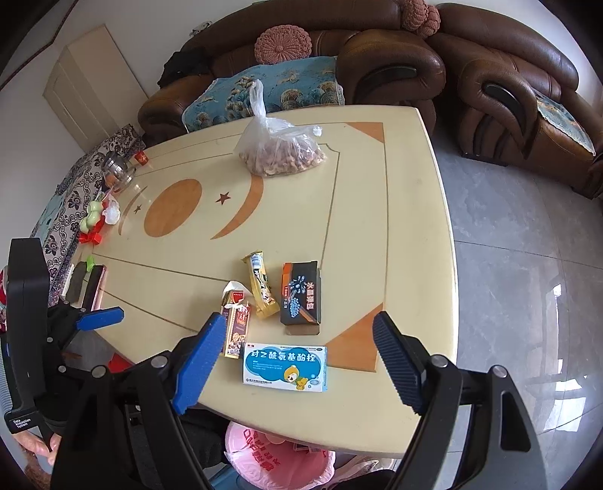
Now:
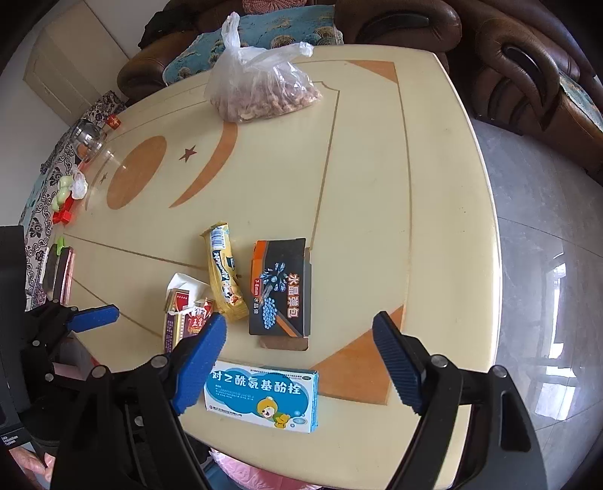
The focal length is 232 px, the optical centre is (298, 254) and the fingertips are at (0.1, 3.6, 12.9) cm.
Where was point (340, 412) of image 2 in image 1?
[343, 378]
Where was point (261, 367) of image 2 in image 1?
[288, 345]
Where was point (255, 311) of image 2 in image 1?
[285, 306]
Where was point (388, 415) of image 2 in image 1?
[377, 381]
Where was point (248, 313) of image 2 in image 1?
[279, 309]
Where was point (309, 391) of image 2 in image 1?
[321, 359]
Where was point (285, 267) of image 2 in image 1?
[304, 278]
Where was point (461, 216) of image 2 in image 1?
[426, 245]
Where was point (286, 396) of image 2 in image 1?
[305, 363]
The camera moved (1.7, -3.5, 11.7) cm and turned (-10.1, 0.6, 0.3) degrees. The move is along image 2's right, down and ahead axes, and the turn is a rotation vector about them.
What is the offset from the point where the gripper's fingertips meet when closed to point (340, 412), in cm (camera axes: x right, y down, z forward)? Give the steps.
Match in image 1: (343, 378)
Lens distortion: too large to triangulate
Depth by eye ≈ 18.0 cm
Right of the camera ≈ 4.0 cm
Down from the camera ≈ 15.0 cm
From the fingertips = (right, down, depth) − fingertips = (4.0, 15.0, 18.0) − (0.1, 3.6, 12.9) = (3.9, 11.4, 5.1) cm
Would the fingertips close on that exact spot? no
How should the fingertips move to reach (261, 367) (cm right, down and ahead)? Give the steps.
Match in image 1: (288, 345)
Lens distortion: small
Corrected for the turn = (288, 345) rotated by (10.1, -0.6, -0.3) degrees = (286, 301)
Disparity in y = 301 − 367 = -66 px
Pixels from centre = 301 − 254 = 47 px
Depth = (focal length × move down − pixels from centre × move ahead) / disparity = (232 × (-3.5) − 47 × 11.7) / (-66) = (-812 − 549.9) / (-66) = -1361.9 / (-66) = 20.6 cm
Right of the camera ≈ -3.6 cm
Down from the camera ≈ 11.1 cm
From the fingertips = (right, down, depth) − fingertips = (-3.6, 11.1, 20.6) − (0.1, 3.6, 12.9) = (-3.7, 7.5, 7.7) cm
Would the fingertips close on that exact spot? no
